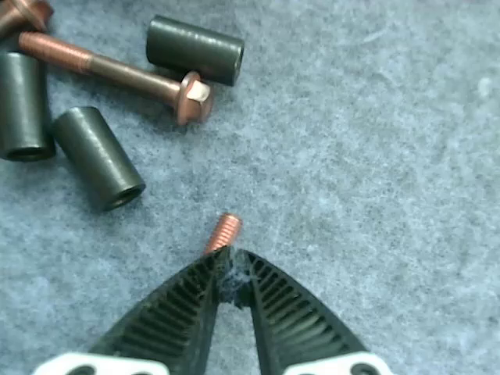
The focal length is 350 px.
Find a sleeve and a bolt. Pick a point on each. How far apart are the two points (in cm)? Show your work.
Sleeve: pixel (98, 156), depth ≈ 11.9 cm
Bolt: pixel (117, 71), depth ≈ 12.9 cm
Offset across the image ≈ 3.2 cm
Depth offset = 12.9 - 11.9 = 1.0 cm
Distance = √(offset across the image² + depth offset²) = √(3.2² + 1.0²) = 3.4 cm
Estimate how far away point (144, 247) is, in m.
0.132
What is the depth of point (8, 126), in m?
0.116
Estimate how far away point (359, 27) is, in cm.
15.2
